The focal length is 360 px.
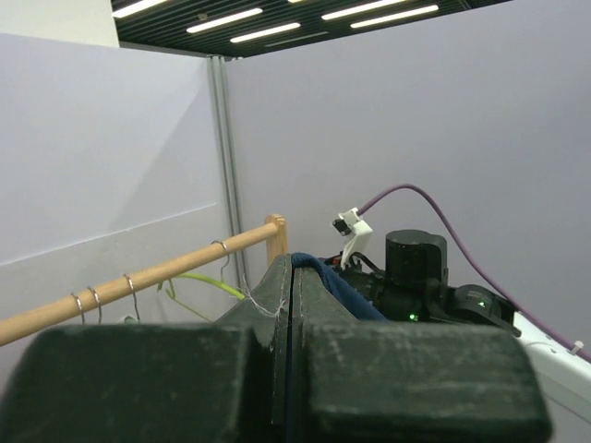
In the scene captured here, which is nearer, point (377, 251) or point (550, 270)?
point (550, 270)

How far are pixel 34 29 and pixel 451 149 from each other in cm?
82.7

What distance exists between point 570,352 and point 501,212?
33.1cm

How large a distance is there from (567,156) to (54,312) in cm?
78.7

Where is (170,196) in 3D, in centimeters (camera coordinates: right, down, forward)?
(-29.3, -6.3, 84.3)

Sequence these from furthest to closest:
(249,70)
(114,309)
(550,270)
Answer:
1. (249,70)
2. (114,309)
3. (550,270)

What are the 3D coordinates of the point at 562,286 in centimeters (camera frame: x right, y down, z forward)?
(47.7, 11.3, 64.0)

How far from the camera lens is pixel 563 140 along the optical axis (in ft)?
1.927

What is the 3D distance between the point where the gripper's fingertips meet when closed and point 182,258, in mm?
455

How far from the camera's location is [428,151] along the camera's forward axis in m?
0.704

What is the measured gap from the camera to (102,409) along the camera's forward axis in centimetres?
3.0

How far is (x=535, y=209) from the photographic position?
0.633 m

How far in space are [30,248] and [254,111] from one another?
552 millimetres

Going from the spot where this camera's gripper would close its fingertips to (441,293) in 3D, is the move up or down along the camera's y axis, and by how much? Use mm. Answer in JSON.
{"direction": "down", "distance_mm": 65}

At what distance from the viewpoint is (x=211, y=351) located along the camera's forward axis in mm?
33

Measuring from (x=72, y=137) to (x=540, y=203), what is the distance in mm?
844

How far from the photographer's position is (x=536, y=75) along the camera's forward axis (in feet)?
1.918

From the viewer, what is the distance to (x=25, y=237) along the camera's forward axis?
60.6 cm

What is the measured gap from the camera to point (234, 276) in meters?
1.041

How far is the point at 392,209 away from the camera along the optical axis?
771 mm

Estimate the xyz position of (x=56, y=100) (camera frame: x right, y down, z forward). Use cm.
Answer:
(-41.8, -21.6, 62.6)

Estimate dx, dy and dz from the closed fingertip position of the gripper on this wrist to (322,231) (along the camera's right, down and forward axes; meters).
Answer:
(0.067, 0.002, 0.728)

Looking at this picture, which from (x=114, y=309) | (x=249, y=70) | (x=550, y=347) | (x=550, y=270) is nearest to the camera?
(x=550, y=347)

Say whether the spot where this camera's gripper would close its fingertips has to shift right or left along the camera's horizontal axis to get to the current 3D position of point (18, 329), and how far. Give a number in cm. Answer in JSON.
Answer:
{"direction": "left", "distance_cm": 31.4}

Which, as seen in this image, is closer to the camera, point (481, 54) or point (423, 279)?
point (423, 279)

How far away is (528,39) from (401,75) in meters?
0.209

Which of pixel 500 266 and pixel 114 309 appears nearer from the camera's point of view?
pixel 500 266
